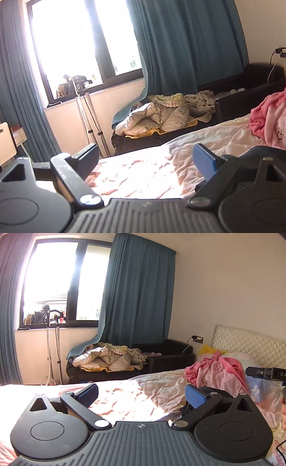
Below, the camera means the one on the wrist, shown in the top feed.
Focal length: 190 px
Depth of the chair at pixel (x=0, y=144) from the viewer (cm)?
The chair at pixel (x=0, y=144) sits about 131.5 cm away.
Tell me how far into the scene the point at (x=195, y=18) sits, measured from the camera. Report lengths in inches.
That's 64.5 in.
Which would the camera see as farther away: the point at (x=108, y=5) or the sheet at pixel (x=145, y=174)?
The point at (x=108, y=5), I'd say.
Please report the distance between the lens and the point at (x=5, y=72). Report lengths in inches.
Close to 68.2 in.
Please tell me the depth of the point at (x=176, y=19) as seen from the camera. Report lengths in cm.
About 162.9 cm from the camera.
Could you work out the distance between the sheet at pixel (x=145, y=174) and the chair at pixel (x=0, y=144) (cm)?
Just about 144.0 cm.
